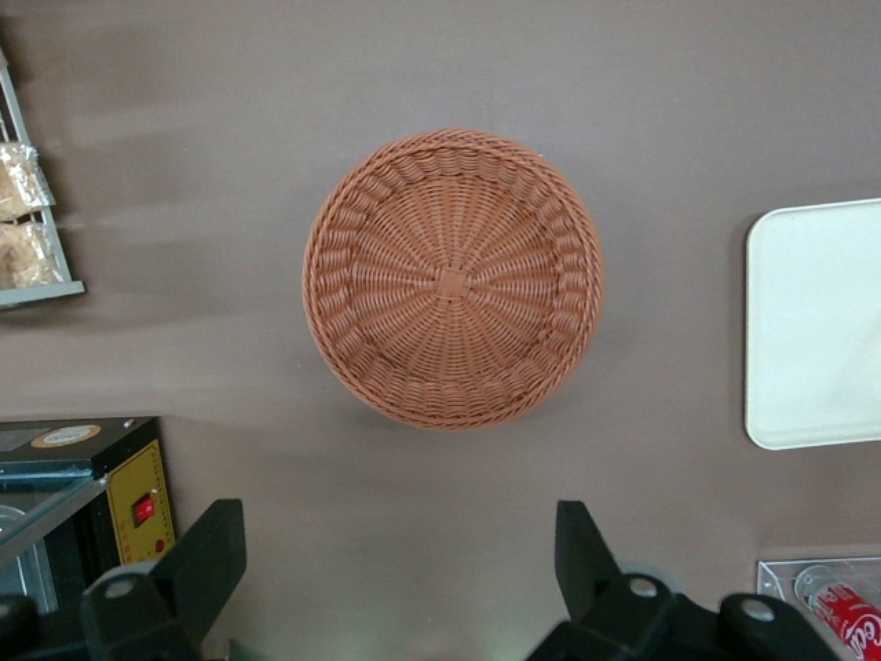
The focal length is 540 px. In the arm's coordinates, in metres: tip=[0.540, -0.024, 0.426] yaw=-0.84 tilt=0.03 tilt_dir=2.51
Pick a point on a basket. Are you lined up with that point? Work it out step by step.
Basket: pixel (450, 278)
Where the gripper would land: (442, 320)
Gap right in the picture: about 0.010 m
Gap up in the picture: about 0.044 m
Picture right, in the arm's axes = (cos(yaw), sin(yaw)) = (cos(-0.84), sin(-0.84)) = (0.667, -0.745)
Picture up, in the arm's axes = (-sin(yaw), cos(yaw)) = (0.745, 0.667)
Move = gap right * picture right + gap up * picture up = 0.010 * (0.667, -0.745) + 0.044 * (0.745, 0.667) = (0.039, 0.022) m
Goal = tip + move = (0.540, -0.024) + (0.039, 0.022) = (0.579, -0.002) m
Distance to move = sqrt(0.039^2 + 0.022^2) = 0.045 m
Lined up (within 0.02 m)? 0.045 >= 0.02, so no
